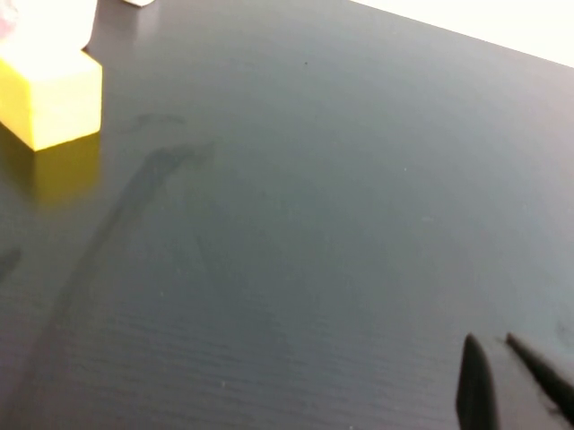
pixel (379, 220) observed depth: 23.1 cm
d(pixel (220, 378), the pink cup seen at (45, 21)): 17.7 cm
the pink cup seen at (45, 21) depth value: 23.8 cm
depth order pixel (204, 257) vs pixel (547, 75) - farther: pixel (547, 75)
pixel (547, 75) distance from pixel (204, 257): 34.1 cm
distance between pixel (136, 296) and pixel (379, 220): 10.9 cm
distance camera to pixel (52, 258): 17.3 cm
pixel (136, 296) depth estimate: 17.1 cm
